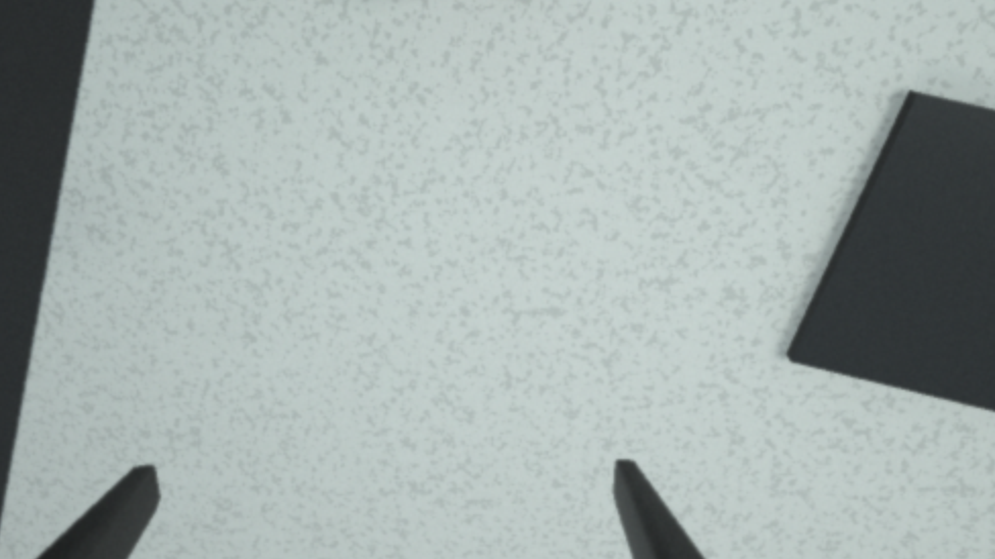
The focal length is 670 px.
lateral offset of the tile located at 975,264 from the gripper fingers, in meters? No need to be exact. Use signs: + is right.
0.20
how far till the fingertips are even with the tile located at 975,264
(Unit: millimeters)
153
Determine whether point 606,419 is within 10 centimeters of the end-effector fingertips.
No
